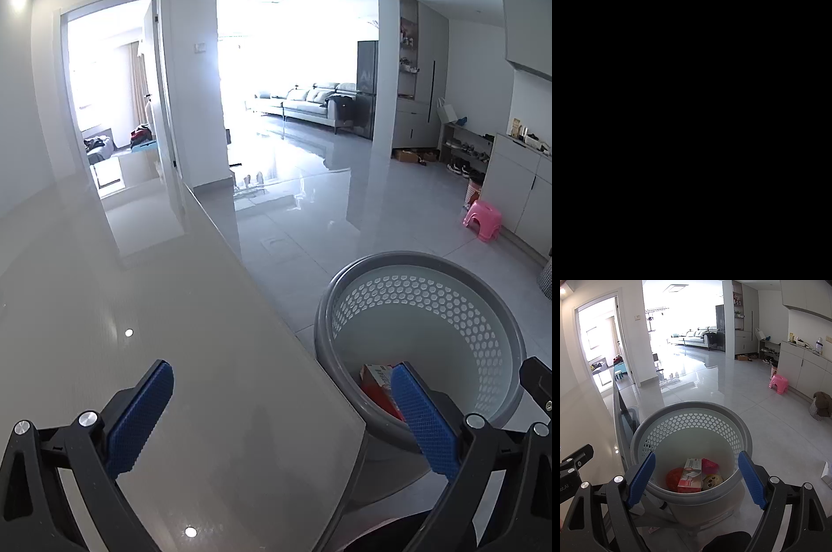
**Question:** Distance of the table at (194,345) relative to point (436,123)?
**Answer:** I get 170.7 inches.

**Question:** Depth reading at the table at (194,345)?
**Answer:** That's 8.9 inches.

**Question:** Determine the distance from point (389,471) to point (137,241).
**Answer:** ~21.5 inches

